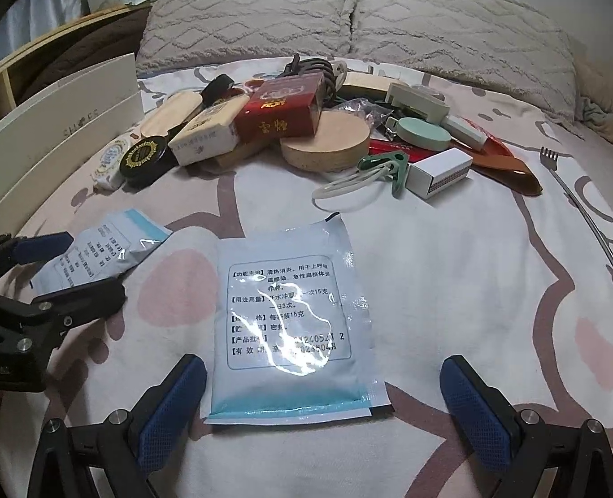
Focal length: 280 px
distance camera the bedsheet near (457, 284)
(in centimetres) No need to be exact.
12 cm from the camera.
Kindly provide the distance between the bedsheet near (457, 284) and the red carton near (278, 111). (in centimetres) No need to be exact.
I'd say 15 cm.
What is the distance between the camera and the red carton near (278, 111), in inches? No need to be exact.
Depth: 7 in.
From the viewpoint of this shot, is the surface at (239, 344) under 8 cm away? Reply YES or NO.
NO
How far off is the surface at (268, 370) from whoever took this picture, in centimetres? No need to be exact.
It's 10 cm away.
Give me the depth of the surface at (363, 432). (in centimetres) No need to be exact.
It's 8 cm away.
